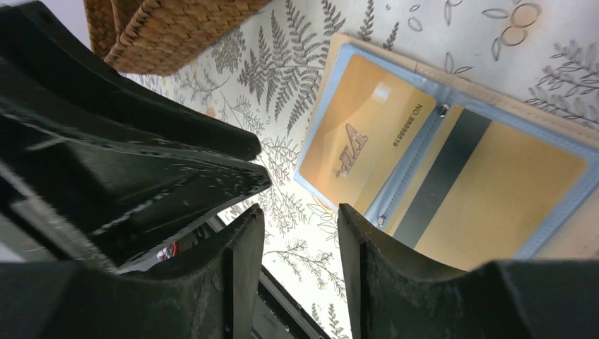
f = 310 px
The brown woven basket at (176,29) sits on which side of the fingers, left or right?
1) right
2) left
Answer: 2
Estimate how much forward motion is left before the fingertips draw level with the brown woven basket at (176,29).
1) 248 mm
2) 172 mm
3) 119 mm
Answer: 2
